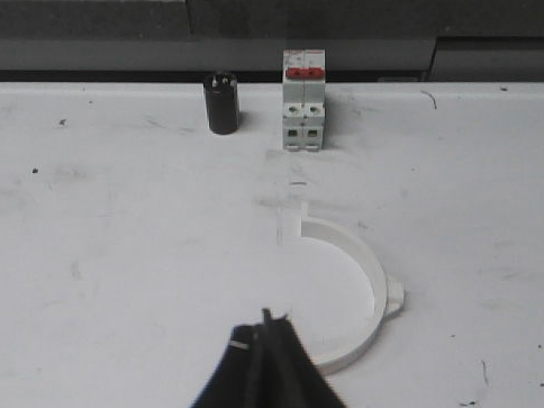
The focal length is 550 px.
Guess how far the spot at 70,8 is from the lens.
approx. 493mm
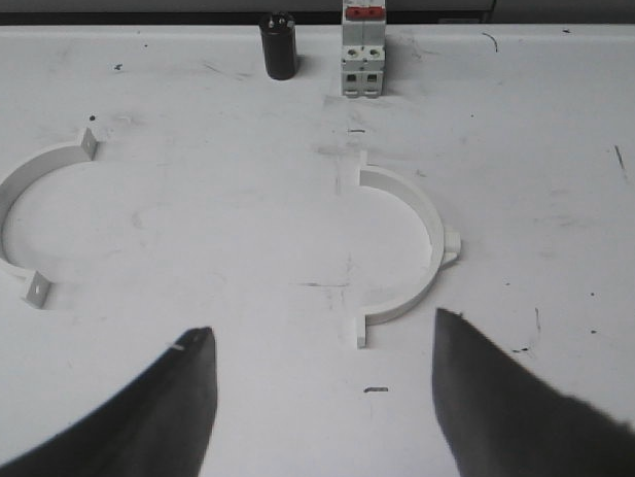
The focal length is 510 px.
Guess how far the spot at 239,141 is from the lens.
approx. 431mm
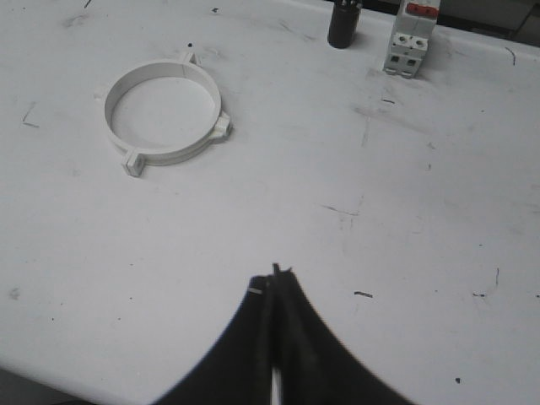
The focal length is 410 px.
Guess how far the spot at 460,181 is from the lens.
approx. 408mm
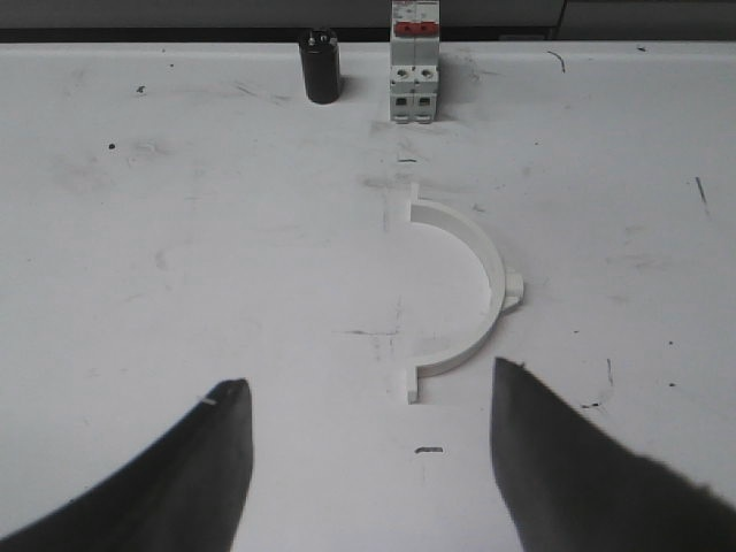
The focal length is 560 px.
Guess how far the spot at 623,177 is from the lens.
approx. 417mm
